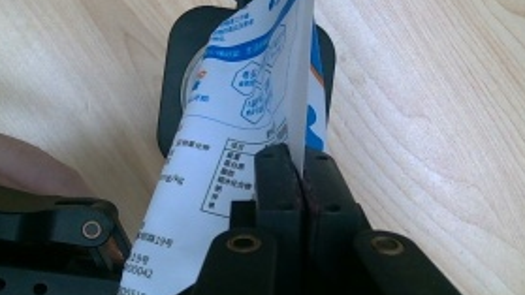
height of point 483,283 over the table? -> 0 centimeters
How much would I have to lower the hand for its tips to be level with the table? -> 15 centimeters
